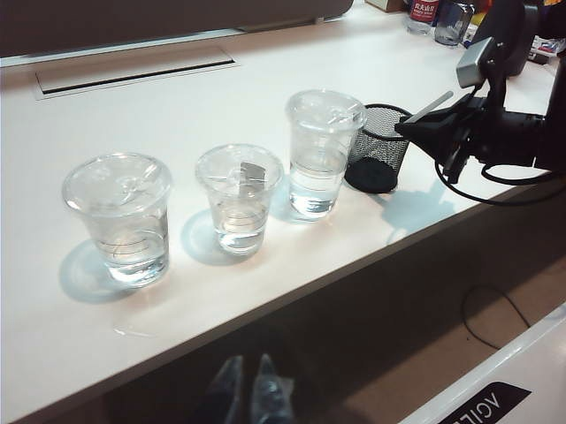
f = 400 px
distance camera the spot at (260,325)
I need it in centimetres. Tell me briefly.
The estimated depth of the spot at (260,325) from the camera is 124.1cm.

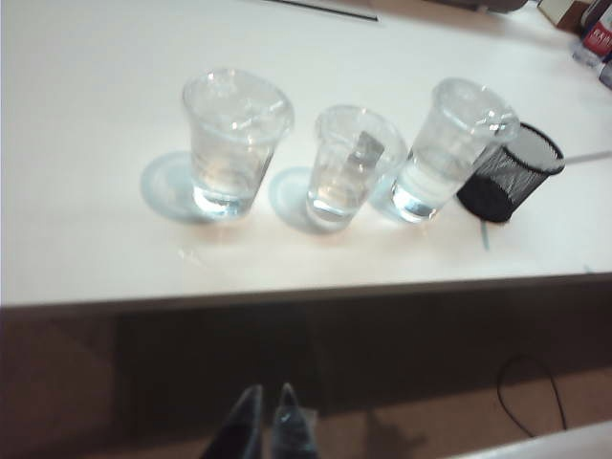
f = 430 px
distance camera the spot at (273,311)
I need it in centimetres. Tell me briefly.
The estimated depth of the spot at (273,311) from the camera is 123.3cm.

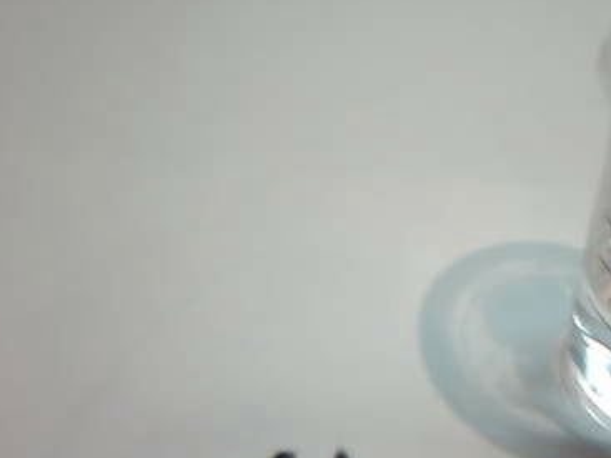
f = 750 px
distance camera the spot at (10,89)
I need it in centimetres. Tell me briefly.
The estimated depth of the spot at (10,89) from the camera is 38.4cm.

